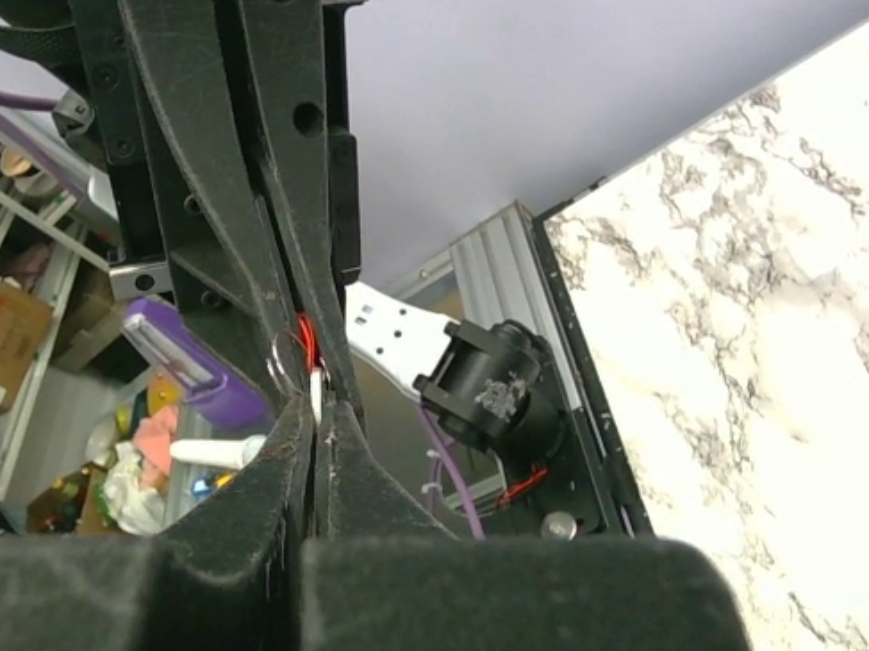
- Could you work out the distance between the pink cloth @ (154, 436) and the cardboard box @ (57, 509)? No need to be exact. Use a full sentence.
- The segment joining the pink cloth @ (154, 436) and the cardboard box @ (57, 509) has a length of 441 mm.
